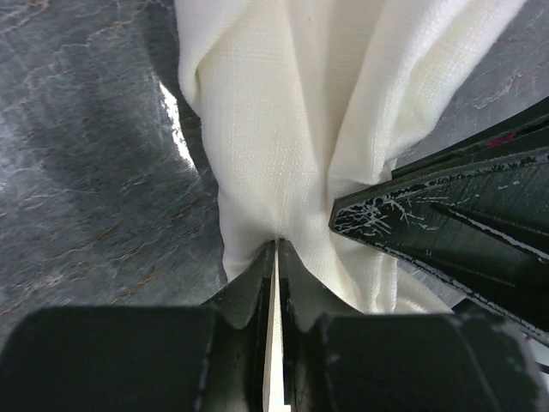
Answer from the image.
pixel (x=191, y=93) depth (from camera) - 10.9 cm
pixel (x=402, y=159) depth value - 18.1 cm
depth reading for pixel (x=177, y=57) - 10.6 cm
